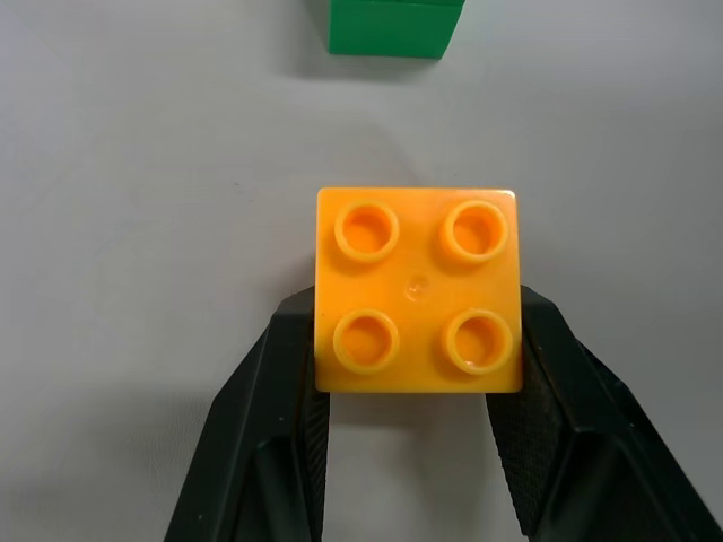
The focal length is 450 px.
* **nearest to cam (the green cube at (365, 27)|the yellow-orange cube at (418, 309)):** the yellow-orange cube
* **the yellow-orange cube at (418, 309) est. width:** 3cm
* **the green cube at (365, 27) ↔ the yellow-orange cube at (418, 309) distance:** 7cm
